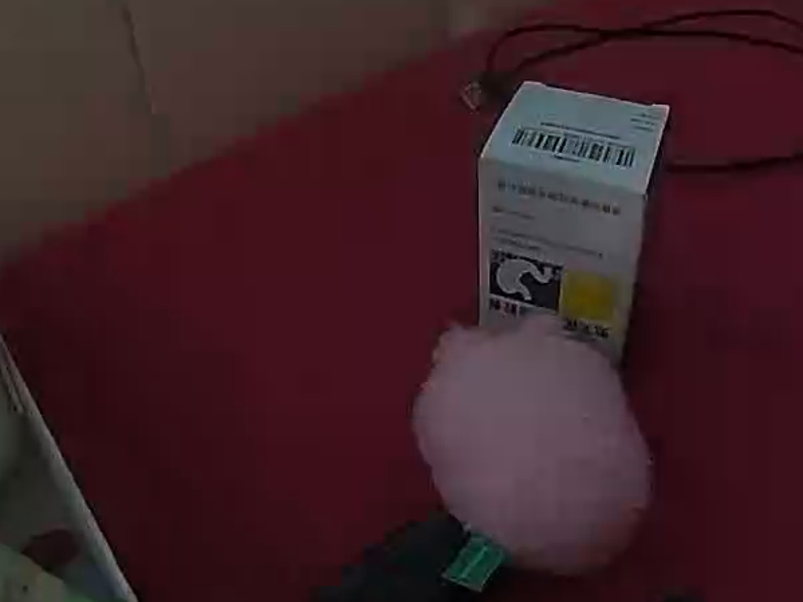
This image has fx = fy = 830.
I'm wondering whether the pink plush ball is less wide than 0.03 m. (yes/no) No
